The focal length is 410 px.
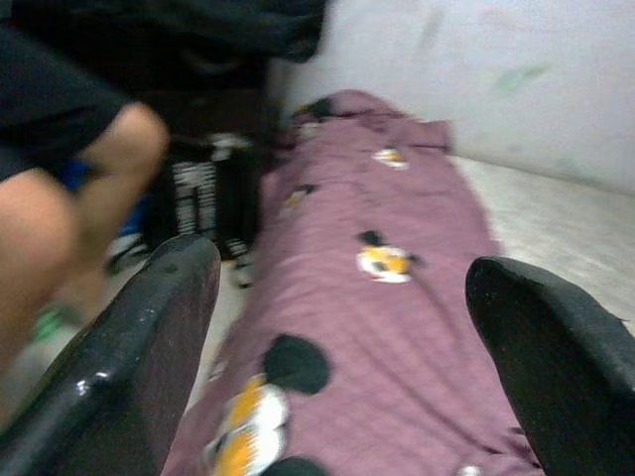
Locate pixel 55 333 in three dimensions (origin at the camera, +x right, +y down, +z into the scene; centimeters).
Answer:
(-62.0, 22.4, 92.5)

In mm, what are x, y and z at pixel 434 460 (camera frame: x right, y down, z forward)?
(115, 230, 412)

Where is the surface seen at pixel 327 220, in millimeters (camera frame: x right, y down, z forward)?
(12, -33, 790)

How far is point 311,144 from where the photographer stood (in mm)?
1106

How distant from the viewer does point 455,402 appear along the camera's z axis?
1.570 feet

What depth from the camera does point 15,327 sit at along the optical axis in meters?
0.474

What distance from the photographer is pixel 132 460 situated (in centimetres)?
6.1

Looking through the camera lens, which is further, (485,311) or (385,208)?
(385,208)

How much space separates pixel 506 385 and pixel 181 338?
0.221ft

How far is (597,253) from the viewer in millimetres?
957

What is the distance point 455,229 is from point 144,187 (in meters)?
0.651

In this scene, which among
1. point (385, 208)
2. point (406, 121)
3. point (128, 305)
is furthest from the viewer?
point (406, 121)

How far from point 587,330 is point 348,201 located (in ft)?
2.622

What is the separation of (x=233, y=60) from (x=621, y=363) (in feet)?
3.184

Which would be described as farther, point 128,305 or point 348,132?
point 348,132

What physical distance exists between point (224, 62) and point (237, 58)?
32mm

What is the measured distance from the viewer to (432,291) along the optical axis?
65.5 cm

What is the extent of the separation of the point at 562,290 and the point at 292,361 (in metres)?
0.452

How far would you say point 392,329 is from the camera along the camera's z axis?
22.23 inches

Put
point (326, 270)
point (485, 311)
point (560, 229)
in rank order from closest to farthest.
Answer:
point (485, 311), point (326, 270), point (560, 229)

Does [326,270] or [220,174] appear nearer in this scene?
[326,270]

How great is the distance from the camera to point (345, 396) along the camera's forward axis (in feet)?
1.503

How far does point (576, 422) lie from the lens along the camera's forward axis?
6.4cm
